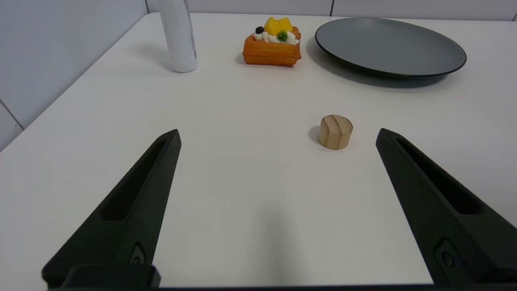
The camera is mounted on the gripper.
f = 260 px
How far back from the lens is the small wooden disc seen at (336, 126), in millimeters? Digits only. 258
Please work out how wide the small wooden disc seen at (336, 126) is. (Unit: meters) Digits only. 0.031
